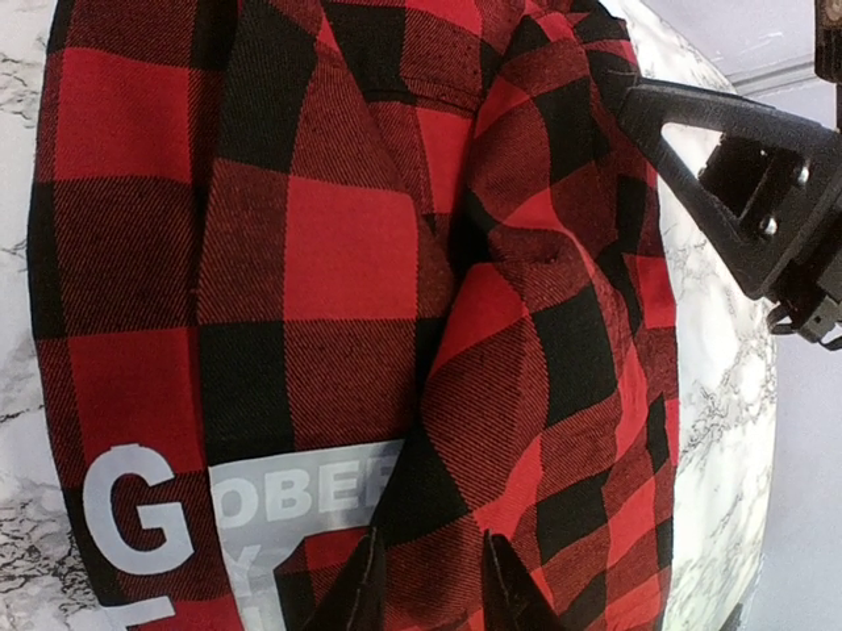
Sorting by position in the frame with the highest in the image listed first, which of the flannel at pixel [349, 281] or the white lettering at pixel [129, 459] comes first?
A. the white lettering
B. the flannel
B
A horizontal scan of the image sees the white lettering at pixel [129, 459] before the flannel at pixel [349, 281]. At which edge, right or left, does the scan finish?
A. left
B. right
B
Suppose this picture is shown in a mirrored, selfie-style preview. Does the flannel at pixel [349, 281] appear on the right or left side of the white lettering at pixel [129, 459]?
A. right
B. left
B
